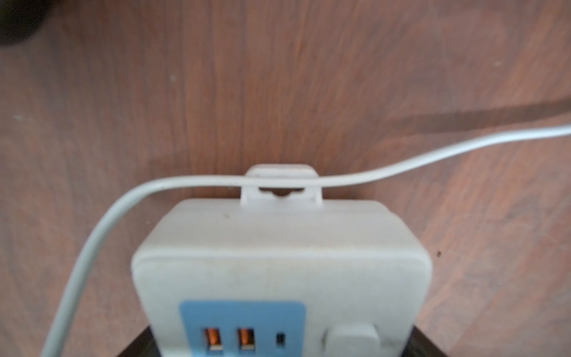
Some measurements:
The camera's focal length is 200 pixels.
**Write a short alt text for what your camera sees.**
White device and cable on a wooden surface

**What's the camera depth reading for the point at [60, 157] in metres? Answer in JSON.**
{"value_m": 0.065}

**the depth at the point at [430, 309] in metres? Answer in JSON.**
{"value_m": 0.105}

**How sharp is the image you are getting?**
The image is rather soft and blurry, with little fine detail.

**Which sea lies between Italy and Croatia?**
The Adriatic Sea lies between Italy and Croatia.

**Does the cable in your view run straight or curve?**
It curves

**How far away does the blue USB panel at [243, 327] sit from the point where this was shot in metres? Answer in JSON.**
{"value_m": 0.062}

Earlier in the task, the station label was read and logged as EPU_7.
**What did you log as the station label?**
EPU_7

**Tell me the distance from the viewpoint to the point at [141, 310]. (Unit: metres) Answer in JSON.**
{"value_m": 0.097}

